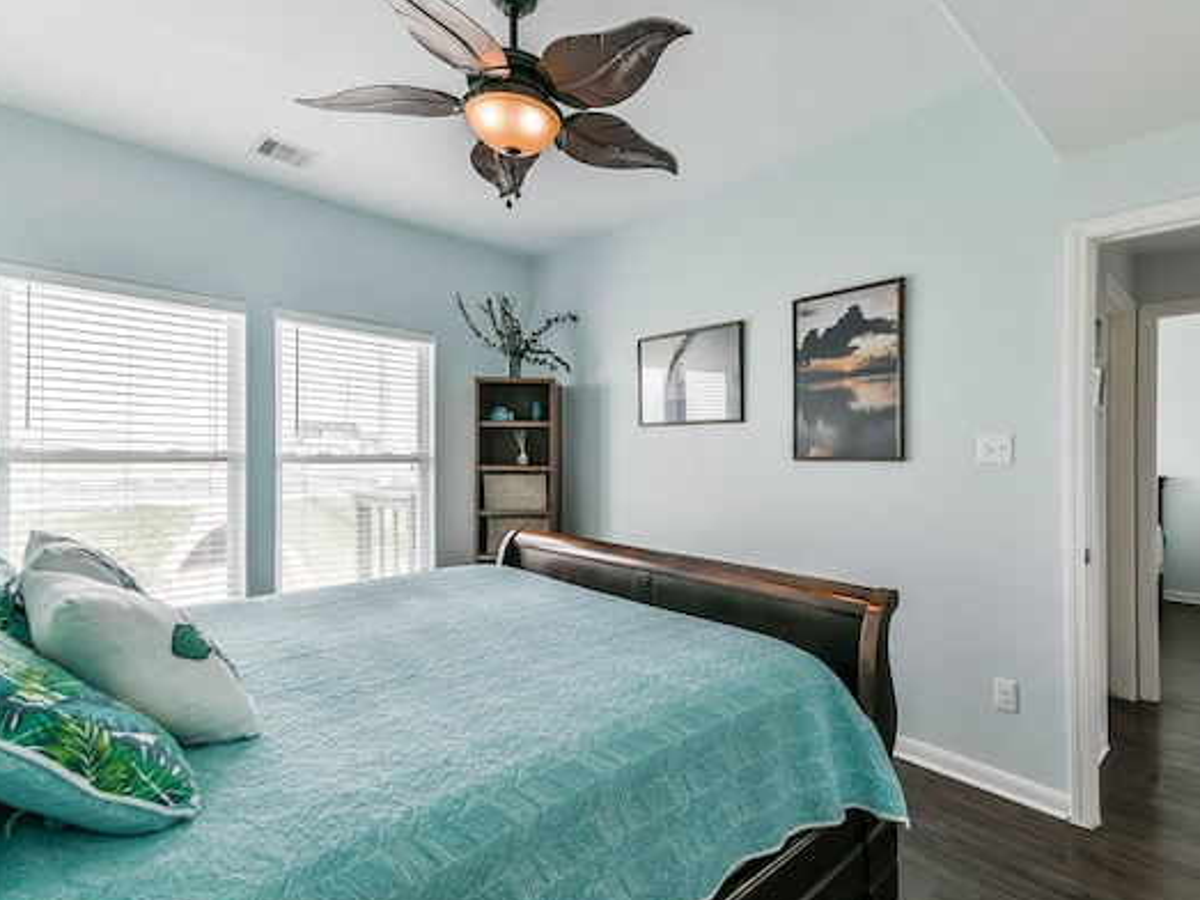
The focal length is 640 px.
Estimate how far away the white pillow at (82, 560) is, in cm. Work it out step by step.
Endpoints: (22, 563), (140, 587)
Physical span ~ 27.6 cm
Span in the image = sqrt((140 - 22)**2 + (587 - 563)**2) = 120 px
Depth = focal length * physical span / span in the image = 640 * 27.6 / 120 = 147.2 cm
